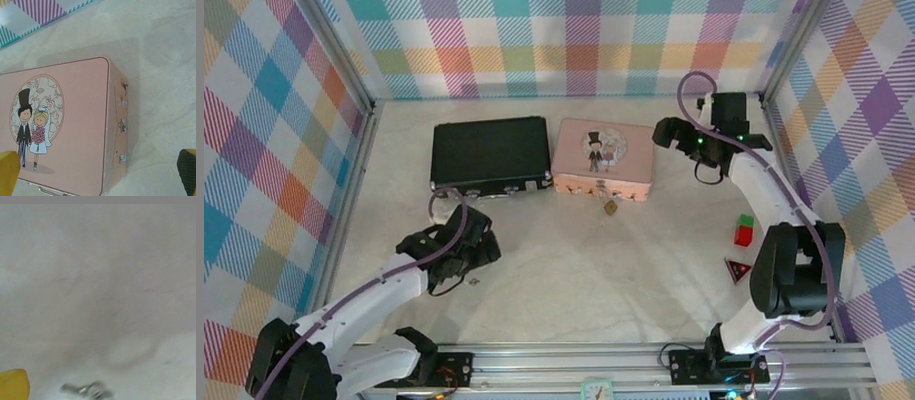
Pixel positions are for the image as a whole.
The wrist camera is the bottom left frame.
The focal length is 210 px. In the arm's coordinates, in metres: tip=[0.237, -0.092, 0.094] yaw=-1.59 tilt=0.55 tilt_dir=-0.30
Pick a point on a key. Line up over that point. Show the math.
Key: pixel (87, 392)
Where the gripper would land: (107, 351)
Gap right in the image ≈ -0.016 m
Gap up in the image ≈ -0.033 m
Image right, in the arm's axes = (cos(yaw), sin(yaw)) = (cos(-1.59), sin(-1.59)) = (-0.019, -1.000)
Image up, in the arm's axes = (-sin(yaw), cos(yaw)) = (1.000, -0.019)
Move = gap right × image right + gap up × image up = -0.016 × (-0.019, -1.000) + (-0.033) × (1.000, -0.019) = (-0.033, 0.017) m
Target = tip + move = (0.237, -0.092) + (-0.033, 0.017) = (0.204, -0.075) m
Length of the move = √((-0.033)² + 0.017²) = 0.037 m
Lined up before moving (within 0.02 m)? 0.037 ≥ 0.02, so no
